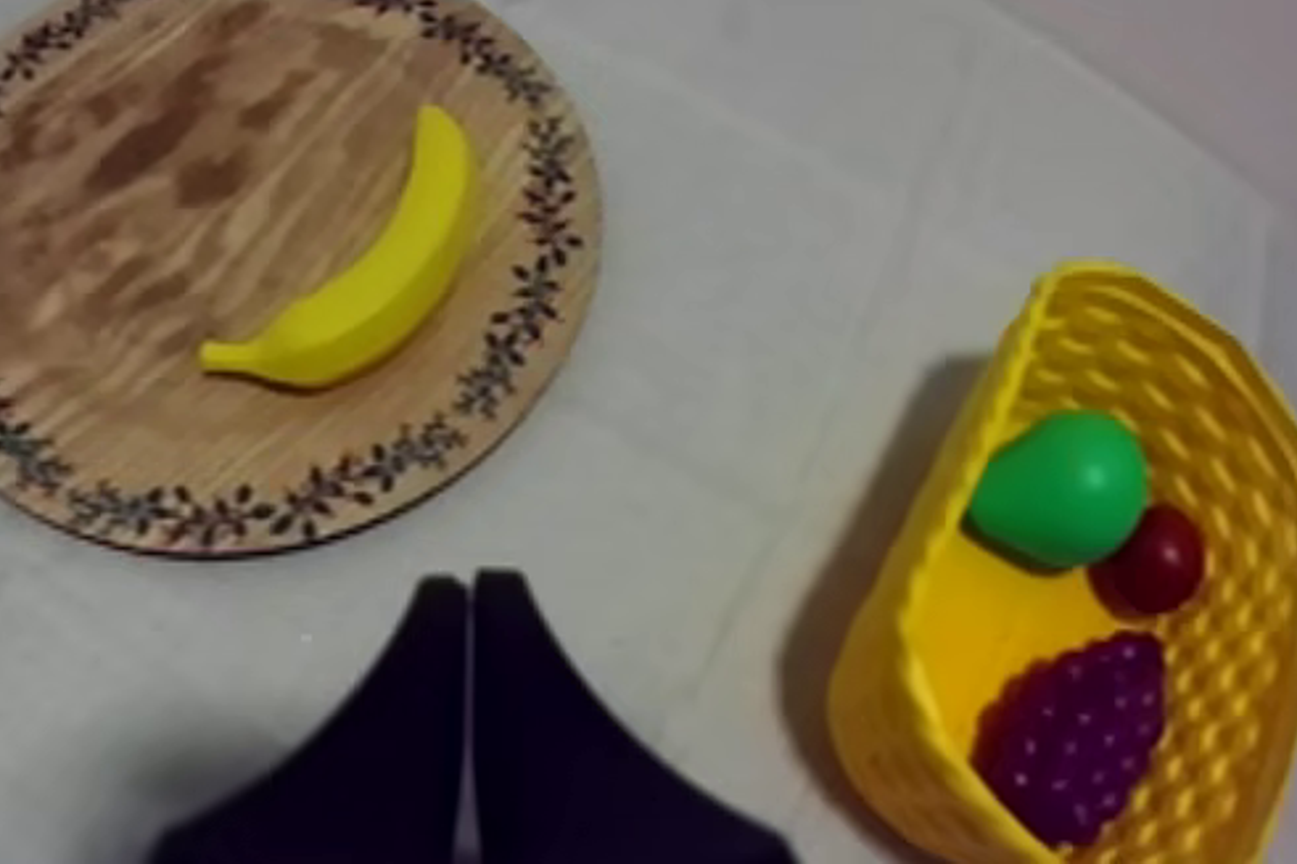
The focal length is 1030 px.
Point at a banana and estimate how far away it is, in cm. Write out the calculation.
Pixel: (360, 281)
Edge pixels: (268, 382), (475, 156)
Size in pixels = sqrt((475 - 268)^2 + (382 - 156)^2) = 306 px
True size ≈ 12.0 cm
Distance from the camera = focal length * true size / size in pixels = 1030 * 12.0 / 306 = 40.4 cm
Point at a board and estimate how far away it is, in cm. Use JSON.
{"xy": [96, 162], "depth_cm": 41.5}
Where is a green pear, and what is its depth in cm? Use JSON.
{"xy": [1055, 484], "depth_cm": 35.1}
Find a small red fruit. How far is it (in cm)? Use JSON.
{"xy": [1153, 558], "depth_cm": 35.8}
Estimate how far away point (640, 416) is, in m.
0.40
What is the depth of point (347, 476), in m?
0.36
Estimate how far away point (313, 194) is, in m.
0.42
